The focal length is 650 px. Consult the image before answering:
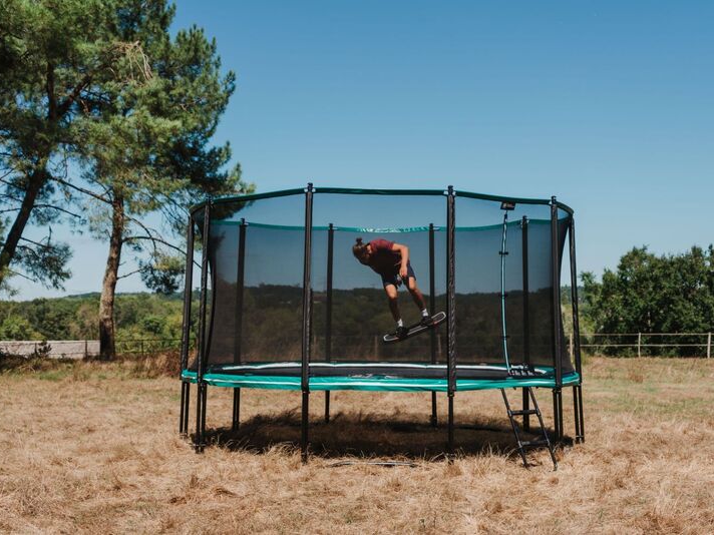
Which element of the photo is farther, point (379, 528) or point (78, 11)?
point (78, 11)

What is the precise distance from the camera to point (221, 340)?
5.90m

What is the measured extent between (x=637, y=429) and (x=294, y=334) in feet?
11.1

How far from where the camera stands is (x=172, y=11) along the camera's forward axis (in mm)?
17039

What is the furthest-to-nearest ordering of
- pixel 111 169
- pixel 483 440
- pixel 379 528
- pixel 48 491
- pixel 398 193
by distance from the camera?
1. pixel 111 169
2. pixel 483 440
3. pixel 398 193
4. pixel 48 491
5. pixel 379 528

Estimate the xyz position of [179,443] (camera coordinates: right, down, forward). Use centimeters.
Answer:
(-146, 145, 535)

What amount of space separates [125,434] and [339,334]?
2.27 meters

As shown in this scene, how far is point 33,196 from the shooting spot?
1363 centimetres

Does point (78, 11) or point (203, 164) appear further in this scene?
point (203, 164)

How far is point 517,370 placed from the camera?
17.0ft

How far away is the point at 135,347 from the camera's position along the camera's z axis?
2189 cm

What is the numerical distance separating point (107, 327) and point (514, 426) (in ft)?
45.0

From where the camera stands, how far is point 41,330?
6051 cm

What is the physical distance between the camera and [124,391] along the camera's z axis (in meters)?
9.22

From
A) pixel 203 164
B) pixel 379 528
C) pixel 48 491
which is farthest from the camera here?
pixel 203 164

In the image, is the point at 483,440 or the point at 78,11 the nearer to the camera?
the point at 483,440

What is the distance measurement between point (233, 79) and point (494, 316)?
13.2 meters

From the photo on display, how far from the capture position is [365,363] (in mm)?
6695

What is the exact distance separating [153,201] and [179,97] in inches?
144

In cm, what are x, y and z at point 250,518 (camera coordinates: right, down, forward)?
(-56, 132, 342)

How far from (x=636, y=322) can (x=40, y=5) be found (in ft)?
73.9

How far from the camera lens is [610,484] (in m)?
3.98

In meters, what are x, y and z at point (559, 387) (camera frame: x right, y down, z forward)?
(1.56, 0.93, 5.01)
